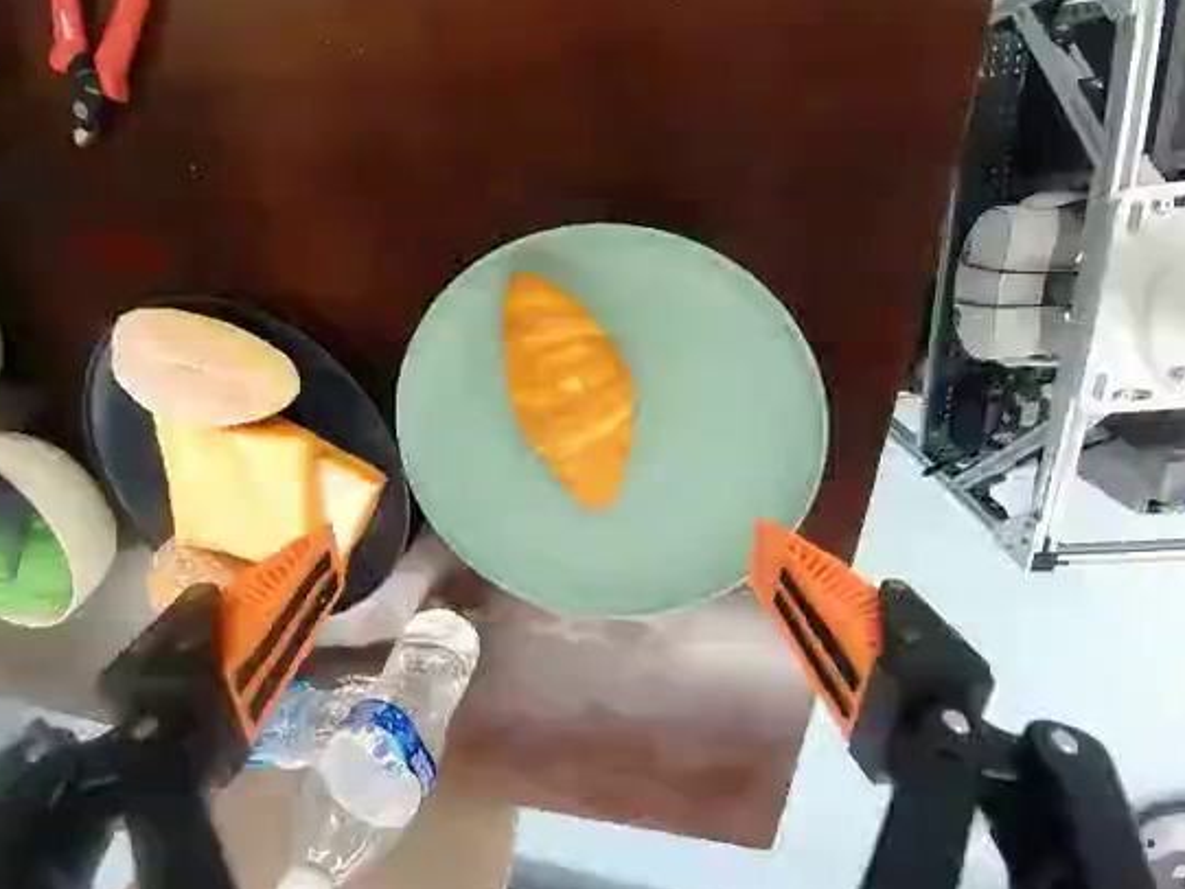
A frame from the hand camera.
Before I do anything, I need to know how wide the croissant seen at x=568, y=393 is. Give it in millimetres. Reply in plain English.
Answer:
The real width of the croissant seen at x=568, y=393 is roughly 69 millimetres.
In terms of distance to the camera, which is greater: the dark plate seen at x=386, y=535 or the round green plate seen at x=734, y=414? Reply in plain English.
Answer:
Of the two, the dark plate seen at x=386, y=535 and the round green plate seen at x=734, y=414, the farther is the dark plate.
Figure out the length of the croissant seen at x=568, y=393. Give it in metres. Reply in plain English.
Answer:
The overall length of the croissant seen at x=568, y=393 works out to 0.119 metres.
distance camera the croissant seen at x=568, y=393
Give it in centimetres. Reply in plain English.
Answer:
Seen from the camera, the croissant seen at x=568, y=393 lies at a depth of 27.2 centimetres.
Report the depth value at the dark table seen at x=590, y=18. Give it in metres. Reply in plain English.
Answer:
The dark table seen at x=590, y=18 sits 0.248 metres from the camera.
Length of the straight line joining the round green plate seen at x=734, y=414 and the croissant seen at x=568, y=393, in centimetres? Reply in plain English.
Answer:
The actual distance between the round green plate seen at x=734, y=414 and the croissant seen at x=568, y=393 is close to 10.3 centimetres.
